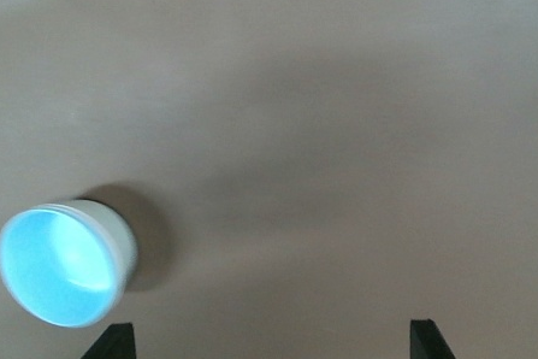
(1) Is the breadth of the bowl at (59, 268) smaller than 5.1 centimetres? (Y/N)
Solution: N.
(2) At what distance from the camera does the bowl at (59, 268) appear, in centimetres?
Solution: 47.4
